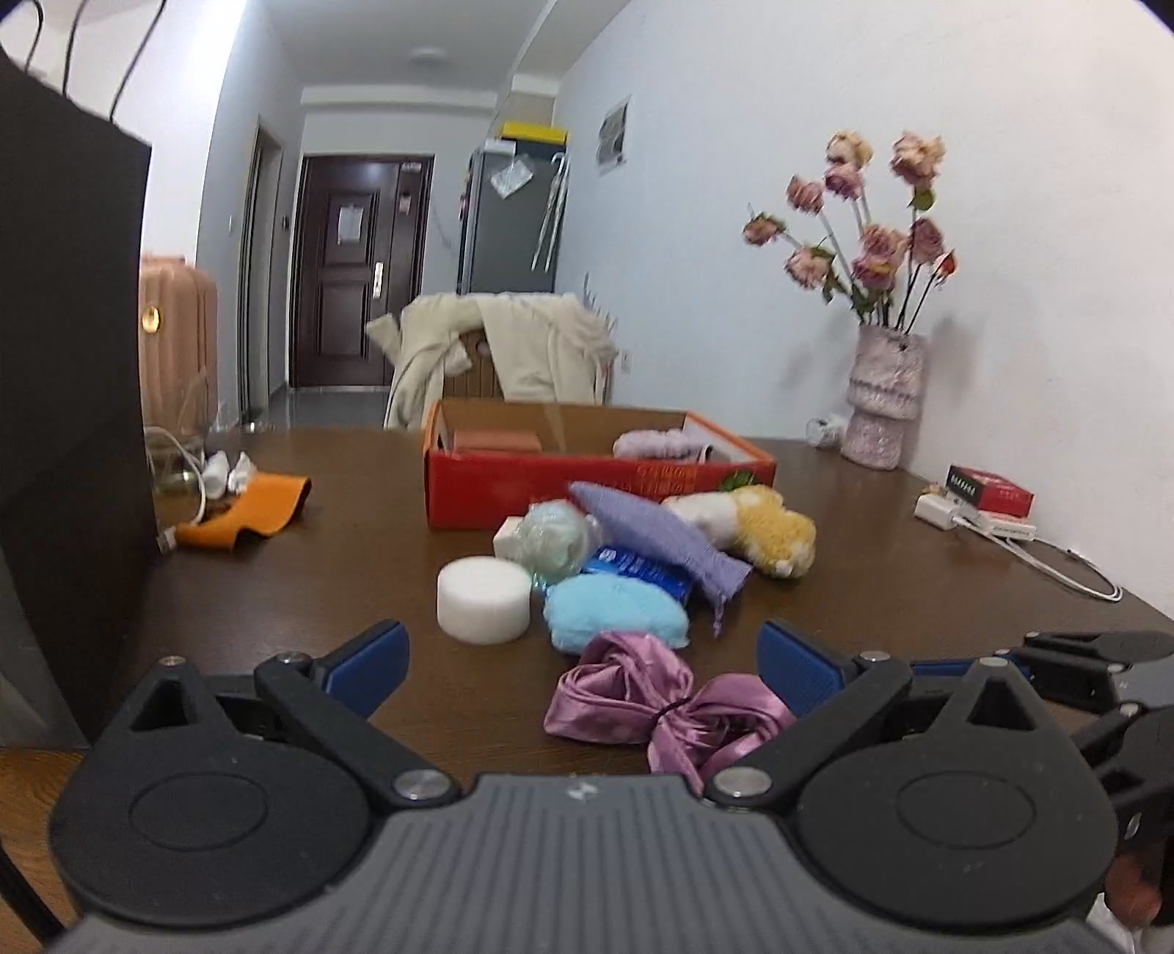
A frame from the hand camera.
In the frame, is the plush toy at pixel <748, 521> to the right or to the left of the cardboard box at pixel <470, 492>? right
Considering the location of the plush toy at pixel <748, 521>, what displacement along the camera's left/right, up/down and forward/back would the white roll at pixel <483, 594> need to reach it? Use metres. Use signs: + is right and down and forward. +0.193, -0.035, +0.125
Would a 0.1 metres gap between the fingers be wide enough for the white roll? True or false? true
